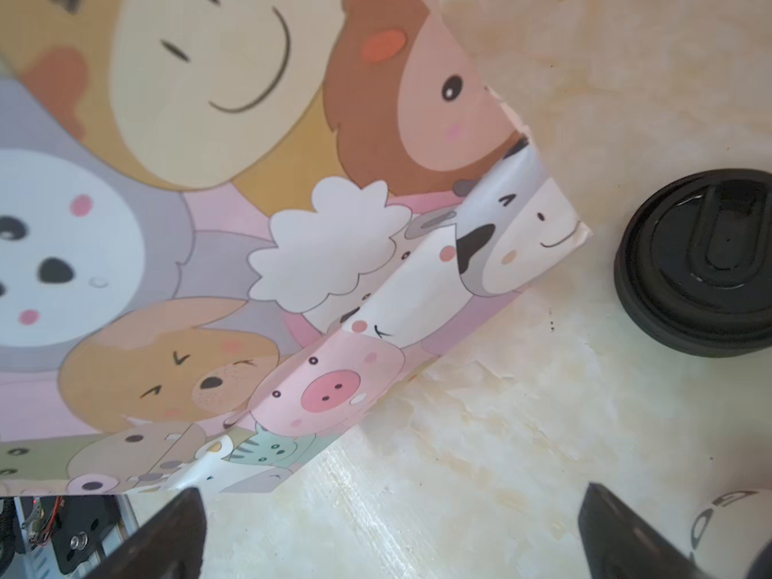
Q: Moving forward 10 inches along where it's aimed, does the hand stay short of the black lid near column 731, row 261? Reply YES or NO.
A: NO
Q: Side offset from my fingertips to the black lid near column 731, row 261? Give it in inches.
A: right: 6.4 inches
